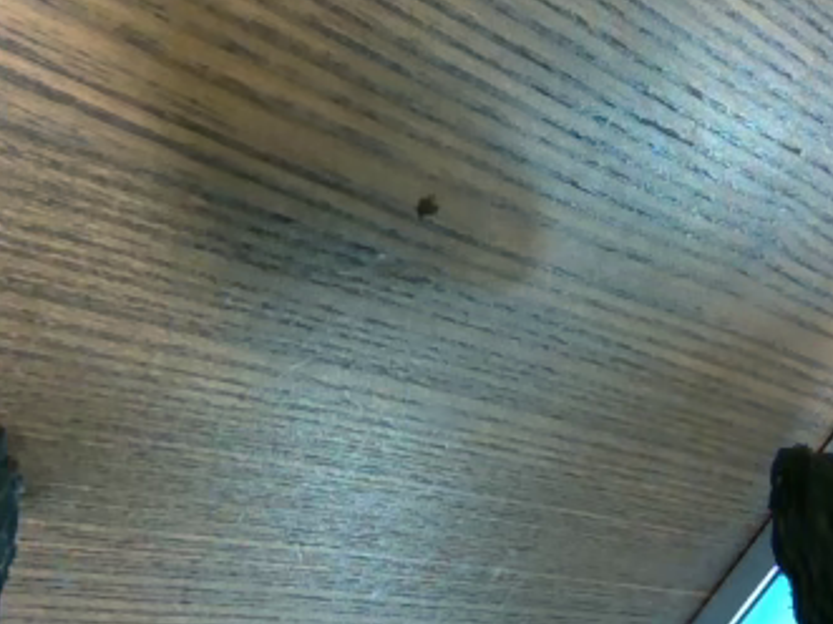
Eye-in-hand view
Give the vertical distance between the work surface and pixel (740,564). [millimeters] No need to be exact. 0 mm
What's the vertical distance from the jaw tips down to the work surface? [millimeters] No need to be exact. 19 mm
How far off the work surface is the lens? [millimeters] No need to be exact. 84 mm
